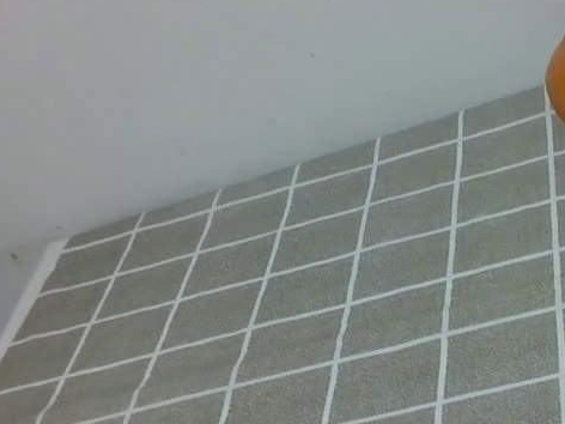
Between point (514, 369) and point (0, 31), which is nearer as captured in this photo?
point (514, 369)

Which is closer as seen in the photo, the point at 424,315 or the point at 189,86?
the point at 424,315

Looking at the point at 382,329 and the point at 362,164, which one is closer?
the point at 382,329

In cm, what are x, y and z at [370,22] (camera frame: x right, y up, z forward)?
(4.4, 9.5, 54.6)

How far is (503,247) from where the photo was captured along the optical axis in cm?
44.4

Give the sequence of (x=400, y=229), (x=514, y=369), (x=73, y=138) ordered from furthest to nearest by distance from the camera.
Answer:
(x=73, y=138), (x=400, y=229), (x=514, y=369)

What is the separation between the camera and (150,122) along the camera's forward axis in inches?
23.39

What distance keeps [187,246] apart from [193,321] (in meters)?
0.070

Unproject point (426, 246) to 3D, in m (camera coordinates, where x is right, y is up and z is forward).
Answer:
(0.062, -0.015, 0.468)

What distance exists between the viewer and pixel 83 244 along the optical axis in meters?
0.610

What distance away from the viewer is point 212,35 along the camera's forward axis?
561 millimetres

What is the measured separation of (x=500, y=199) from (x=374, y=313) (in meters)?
0.081

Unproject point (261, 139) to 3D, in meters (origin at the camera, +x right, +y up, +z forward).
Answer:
(-0.011, 0.039, 0.592)

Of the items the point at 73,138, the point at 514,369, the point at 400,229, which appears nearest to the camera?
the point at 514,369

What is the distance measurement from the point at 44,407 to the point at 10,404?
24 millimetres

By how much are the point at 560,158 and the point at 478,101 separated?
0.094 metres

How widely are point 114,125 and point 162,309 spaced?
123mm

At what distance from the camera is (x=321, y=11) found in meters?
0.546

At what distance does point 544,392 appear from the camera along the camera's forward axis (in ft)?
1.200

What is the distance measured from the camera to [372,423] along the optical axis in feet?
1.284

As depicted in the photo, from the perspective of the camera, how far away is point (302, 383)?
42.9 cm

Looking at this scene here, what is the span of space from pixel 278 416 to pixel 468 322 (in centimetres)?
8.2

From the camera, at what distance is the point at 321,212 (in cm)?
53.0
